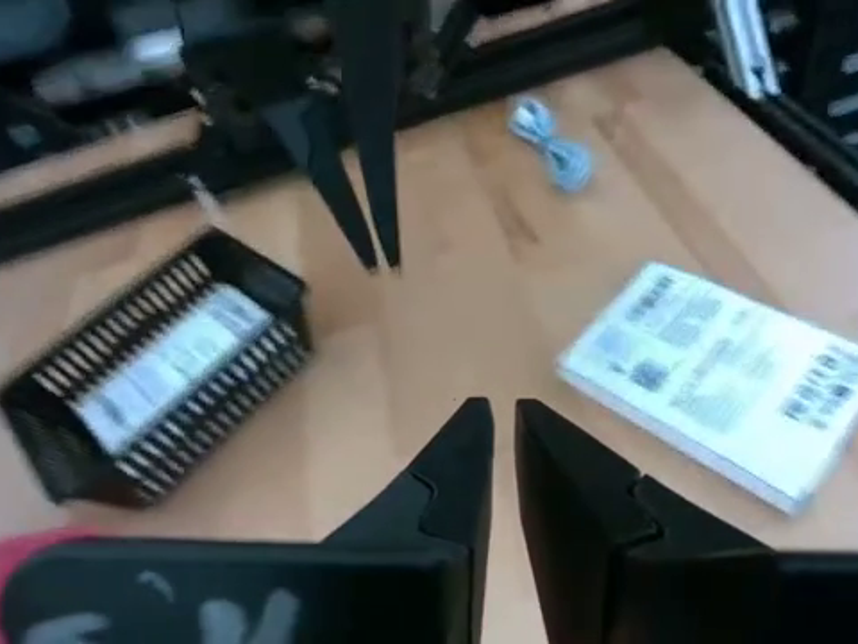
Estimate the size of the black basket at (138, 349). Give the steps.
Physical size ≈ 15.6 cm
Edge pixels: (37, 477), (291, 273)
Size in the image = √((291 - 37)² + (477 - 273)²) = 326 px
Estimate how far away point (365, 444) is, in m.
0.302
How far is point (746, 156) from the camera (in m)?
0.376
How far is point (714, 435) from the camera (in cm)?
24.7
